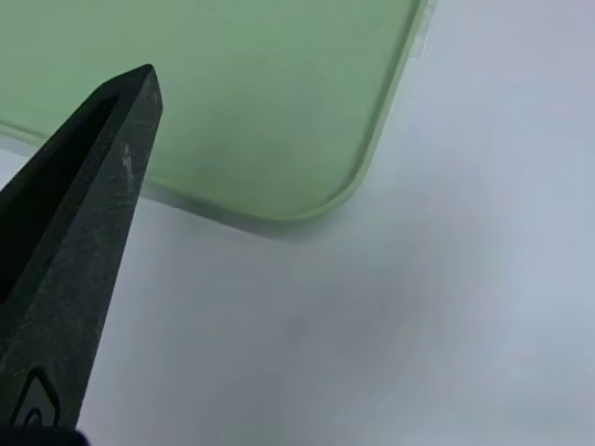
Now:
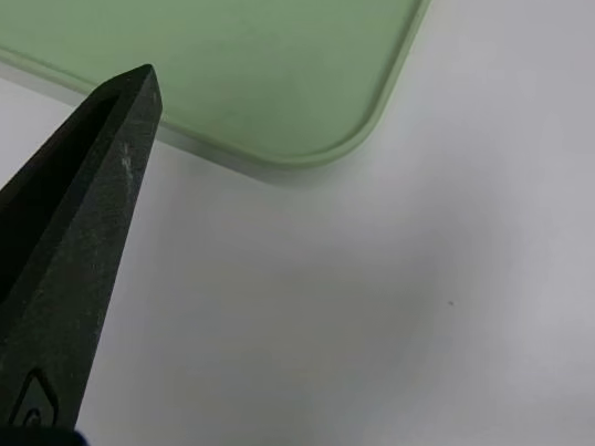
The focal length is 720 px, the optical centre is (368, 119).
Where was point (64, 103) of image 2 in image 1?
hidden
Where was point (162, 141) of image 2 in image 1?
[167, 203]
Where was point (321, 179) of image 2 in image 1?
[315, 230]
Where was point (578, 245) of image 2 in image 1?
[554, 277]
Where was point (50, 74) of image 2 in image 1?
hidden
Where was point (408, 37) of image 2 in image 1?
[388, 92]
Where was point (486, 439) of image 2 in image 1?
out of view
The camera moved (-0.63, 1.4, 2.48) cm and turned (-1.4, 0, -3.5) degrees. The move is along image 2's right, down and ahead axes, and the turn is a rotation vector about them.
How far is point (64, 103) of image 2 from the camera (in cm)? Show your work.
Match in image 1: hidden, so can't triangulate
Depth by eye ≈ 27.2 cm
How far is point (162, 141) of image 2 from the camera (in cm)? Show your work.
Match in image 1: (167, 203)
Lens distortion: small
Corrected for the turn = (167, 203) rotated by (1.4, 0, 3.5) degrees = (163, 173)
Disparity in y = 173 − 141 = 32 px
Pixels from centre = 173 − 119 = 54 px
Depth = (focal length × move down − pixels from centre × move ahead) ÷ disparity = (720 × 1.4 − 54 × 2.48) ÷ 32 = (1008 − 133.92) ÷ 32 = 874.08 ÷ 32 = 27.3 cm
